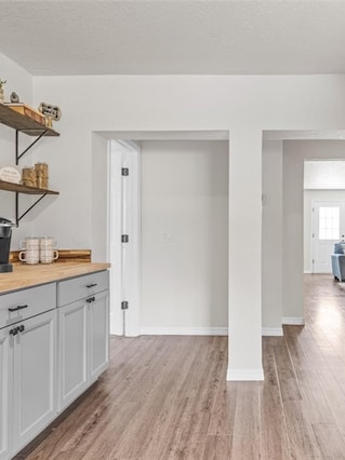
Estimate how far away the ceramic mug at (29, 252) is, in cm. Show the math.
Opposite edges: (29, 237), (29, 264)
Real size ≈ 19.4 cm
Apparent size = 264 - 237 = 27 px
Focal length ≈ 390 px
Depth = focal length × real size / apparent size = 390 × 19.4 / 27 = 280.2 cm
